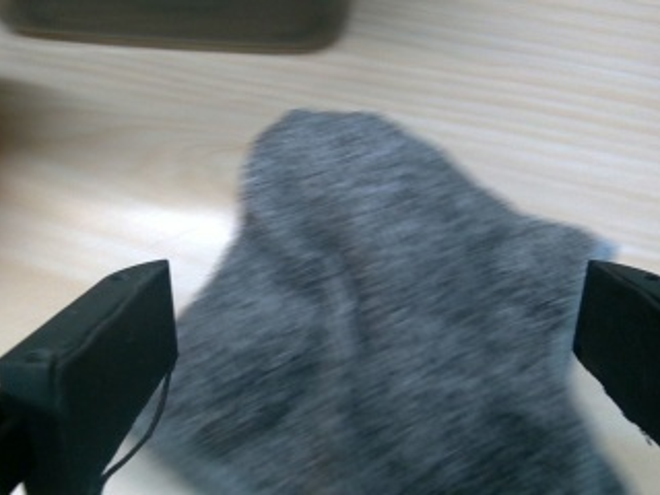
Input: Guess how far the sock near (384, 331) is from the lens.
A. 247 millimeters
B. 153 millimeters
C. 95 millimeters
Output: B
Input: Where along the depth axis is the spot at (454, 143), counting from the camera?
A. 201 millimeters
B. 333 millimeters
Output: A
Input: am i right that the spot at (582, 438) is further from camera than the spot at (46, 27)
A. Yes
B. No
Output: B
Input: Now find how far the sock near (384, 331) is from the spot at (46, 27).
A. 479 millimeters
B. 247 millimeters
Output: B
Input: Find out if the spot at (298, 308) is farther than 70 millimeters from the camera
A. No
B. Yes
Output: B
Input: how much farther is the spot at (535, 64) compared to the spot at (306, 234)
A. 28 millimeters
B. 54 millimeters
Output: B
Input: Judging from the image, how far is the spot at (454, 143) from the spot at (582, 438)?
A. 127 millimeters
B. 26 millimeters
C. 58 millimeters
D. 278 millimeters
Output: A
Input: Please report the distance between the lens and the spot at (221, 279).
A. 171 millimeters
B. 283 millimeters
C. 103 millimeters
Output: A
